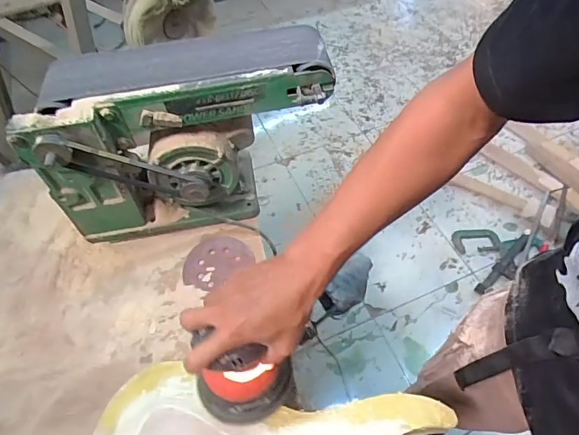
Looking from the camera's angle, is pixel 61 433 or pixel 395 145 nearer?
pixel 395 145

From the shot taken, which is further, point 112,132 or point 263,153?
point 263,153

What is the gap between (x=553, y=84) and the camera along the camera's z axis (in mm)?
285

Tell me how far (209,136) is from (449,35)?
2.306m

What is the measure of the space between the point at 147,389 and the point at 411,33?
254.8 cm

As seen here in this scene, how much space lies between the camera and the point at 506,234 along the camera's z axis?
1517 mm

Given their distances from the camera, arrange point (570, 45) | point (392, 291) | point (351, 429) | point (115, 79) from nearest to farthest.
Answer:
point (570, 45) < point (351, 429) < point (115, 79) < point (392, 291)

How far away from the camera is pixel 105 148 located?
22.56 inches

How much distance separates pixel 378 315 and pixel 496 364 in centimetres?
87.8

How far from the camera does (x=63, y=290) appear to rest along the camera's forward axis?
0.698m

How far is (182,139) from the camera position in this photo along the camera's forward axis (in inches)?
24.33

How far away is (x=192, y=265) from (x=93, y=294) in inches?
6.32

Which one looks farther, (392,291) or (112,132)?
(392,291)

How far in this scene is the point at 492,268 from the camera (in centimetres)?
143.6

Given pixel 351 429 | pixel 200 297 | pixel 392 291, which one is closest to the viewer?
pixel 351 429

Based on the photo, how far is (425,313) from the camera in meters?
1.376

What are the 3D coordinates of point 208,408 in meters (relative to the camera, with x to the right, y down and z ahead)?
(-0.101, 0.238, 0.532)

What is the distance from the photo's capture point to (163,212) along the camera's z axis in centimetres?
73.0

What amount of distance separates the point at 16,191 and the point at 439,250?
1268 mm

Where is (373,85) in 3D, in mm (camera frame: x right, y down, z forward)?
(436, -684, 2127)

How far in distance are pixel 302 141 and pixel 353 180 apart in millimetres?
1522

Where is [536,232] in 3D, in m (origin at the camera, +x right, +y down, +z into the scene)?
(0.904, 0.054, 1.488)

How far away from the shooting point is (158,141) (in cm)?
62.0
